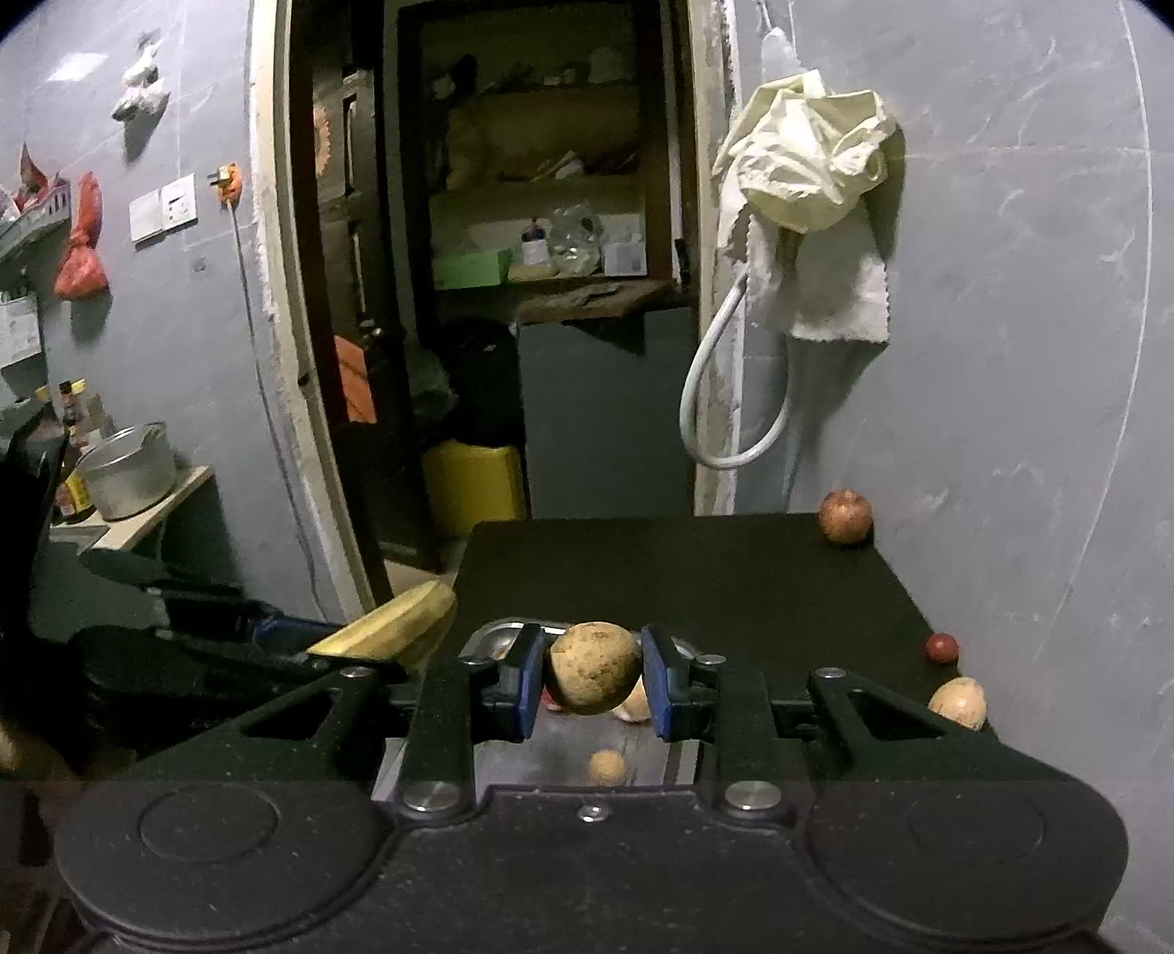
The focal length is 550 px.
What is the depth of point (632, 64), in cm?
152.1
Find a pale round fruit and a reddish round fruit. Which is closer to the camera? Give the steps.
Pale round fruit: at (593, 664), depth ≈ 13.3 cm
Reddish round fruit: at (939, 647), depth ≈ 40.6 cm
Compare the depths: 13.3 < 40.6
Closer to the camera: pale round fruit
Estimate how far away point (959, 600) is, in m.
0.414
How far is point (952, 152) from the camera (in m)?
0.329
